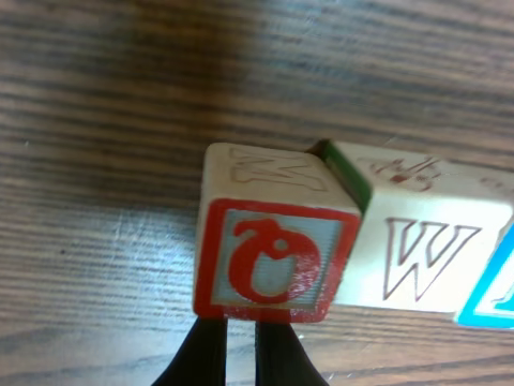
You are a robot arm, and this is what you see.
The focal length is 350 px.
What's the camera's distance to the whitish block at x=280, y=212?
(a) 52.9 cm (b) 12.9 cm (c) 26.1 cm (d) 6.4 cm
d
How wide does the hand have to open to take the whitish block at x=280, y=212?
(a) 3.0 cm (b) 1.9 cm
a
